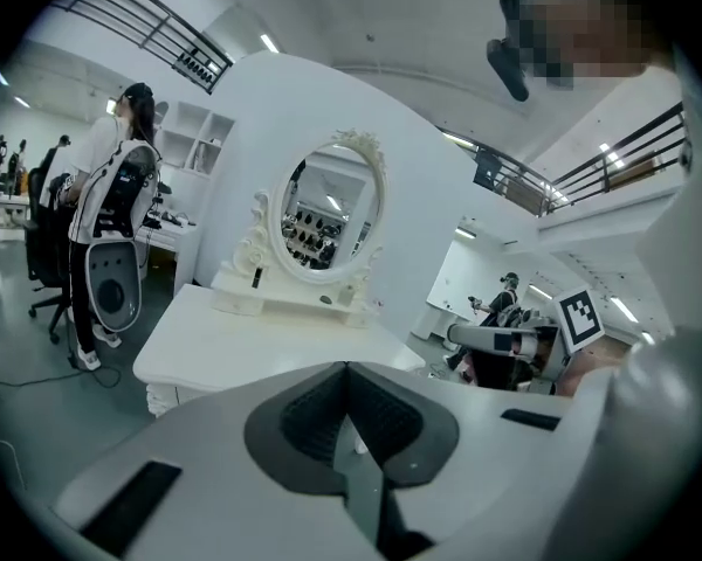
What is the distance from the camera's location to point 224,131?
1.119 m

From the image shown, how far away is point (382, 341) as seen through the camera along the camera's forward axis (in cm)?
80.9

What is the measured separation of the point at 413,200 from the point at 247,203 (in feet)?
4.521

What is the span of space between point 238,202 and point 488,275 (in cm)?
451.5

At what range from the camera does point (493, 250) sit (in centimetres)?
323.7

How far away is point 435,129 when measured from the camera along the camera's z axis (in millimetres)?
960

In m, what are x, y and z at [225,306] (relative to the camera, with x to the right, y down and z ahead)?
(-0.414, 0.089, 0.507)

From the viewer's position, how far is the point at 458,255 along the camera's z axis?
3.411m

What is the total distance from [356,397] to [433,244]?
113.7 centimetres

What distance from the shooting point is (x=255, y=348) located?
1.440 ft

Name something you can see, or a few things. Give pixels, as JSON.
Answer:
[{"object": "person", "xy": [103, 140]}, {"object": "oval mirror", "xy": [330, 215]}]

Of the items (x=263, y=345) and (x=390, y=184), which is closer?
(x=263, y=345)

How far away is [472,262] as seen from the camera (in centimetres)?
335.7

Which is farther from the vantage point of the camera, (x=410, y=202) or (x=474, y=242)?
(x=474, y=242)

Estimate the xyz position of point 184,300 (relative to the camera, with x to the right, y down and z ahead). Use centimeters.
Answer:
(-54.5, 7.1, 44.7)

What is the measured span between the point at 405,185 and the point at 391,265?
1.629 ft

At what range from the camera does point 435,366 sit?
2.406m

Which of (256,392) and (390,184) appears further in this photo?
(390,184)
